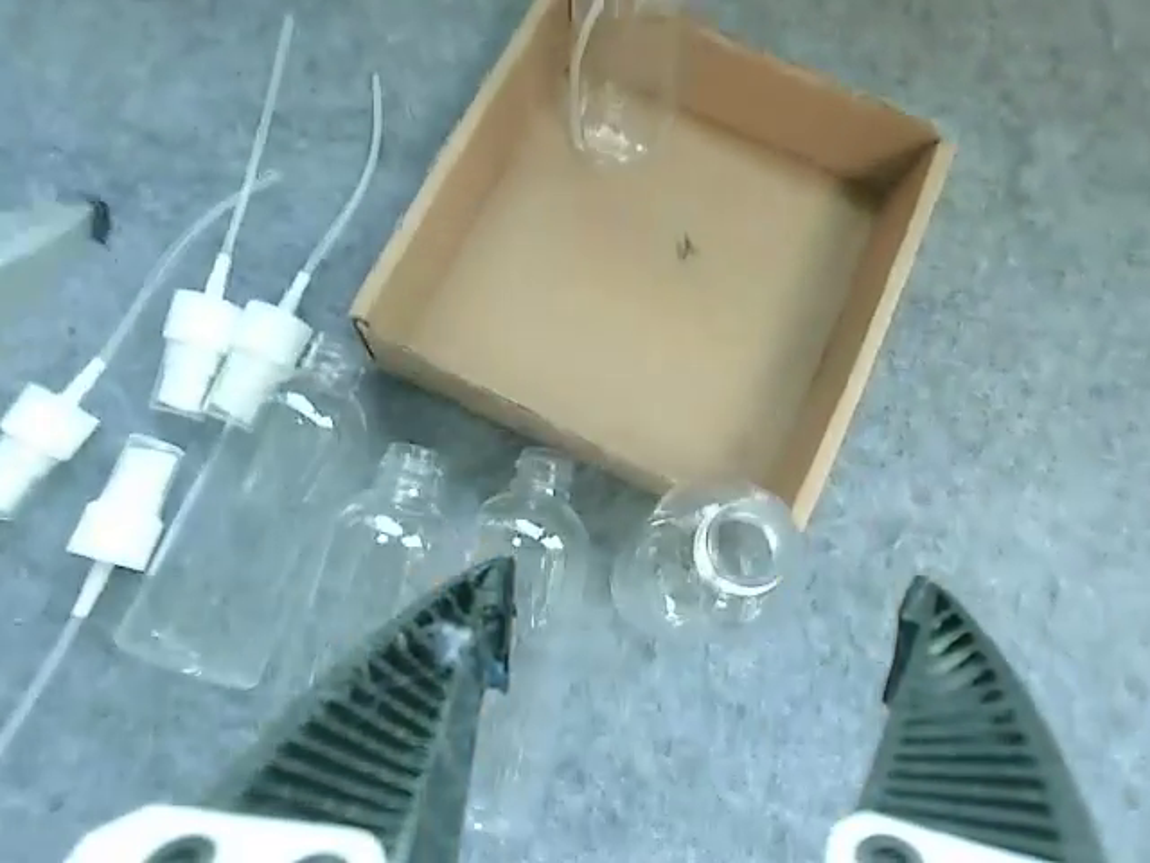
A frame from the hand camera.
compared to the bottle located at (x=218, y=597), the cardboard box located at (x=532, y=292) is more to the right in this shot.
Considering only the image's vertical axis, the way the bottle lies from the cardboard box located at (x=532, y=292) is down.
